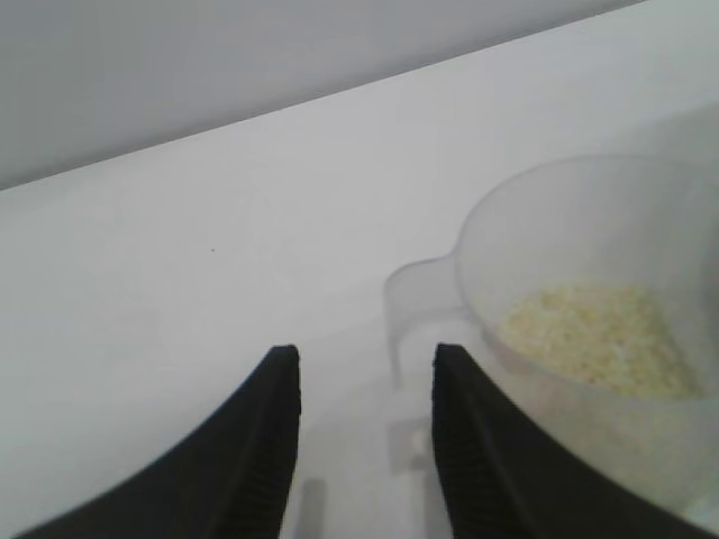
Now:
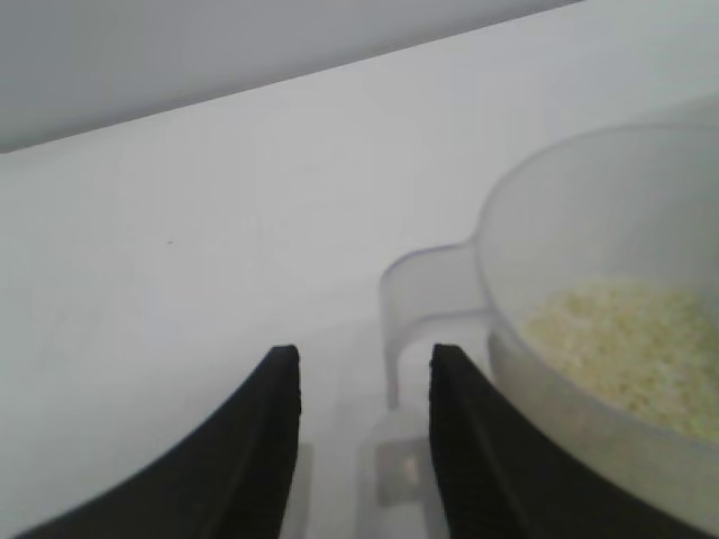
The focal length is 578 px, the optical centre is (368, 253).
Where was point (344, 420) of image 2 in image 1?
[358, 405]
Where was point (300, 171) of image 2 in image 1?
[313, 189]
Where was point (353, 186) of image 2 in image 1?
[360, 202]
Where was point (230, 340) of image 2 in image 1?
[258, 341]
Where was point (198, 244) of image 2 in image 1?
[226, 258]
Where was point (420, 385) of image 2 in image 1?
[422, 374]
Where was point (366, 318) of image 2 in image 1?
[375, 318]
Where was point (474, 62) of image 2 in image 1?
[468, 82]
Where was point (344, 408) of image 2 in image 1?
[358, 394]
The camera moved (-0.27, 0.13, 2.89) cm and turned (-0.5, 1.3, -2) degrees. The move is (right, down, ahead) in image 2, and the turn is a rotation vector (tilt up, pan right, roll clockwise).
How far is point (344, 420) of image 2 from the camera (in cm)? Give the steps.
Same point in image 1: (358, 405)
Lens distortion: small
With the camera's turn undone = (358, 405) rotated by (0.5, -1.3, 2) degrees = (340, 399)
Parallax in y = 399 − 420 = -21 px
Pixels from centre = 399 − 253 = 146 px
Depth = (focal length × move down − pixels from centre × move ahead) ÷ parallax = (578 × 0.13 − 146 × 2.89) ÷ (-21) = (75.14 − 421.94) ÷ (-21) = -346.8 ÷ (-21) = 16.5 cm
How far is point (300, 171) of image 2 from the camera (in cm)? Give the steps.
Same point in image 1: (313, 189)
Lens distortion: small
With the camera's turn undone = (313, 189) rotated by (0.5, -1.3, 2) degrees = (302, 182)
Parallax in y = 182 − 171 = 11 px
Pixels from centre = 182 − 253 = -71 px
Depth = (focal length × move down − pixels from centre × move ahead) ÷ parallax = (578 × 0.13 − (-71) × 2.89) ÷ 11 = (75.14 − (-205.19)) ÷ 11 = 280.33 ÷ 11 = 25.5 cm
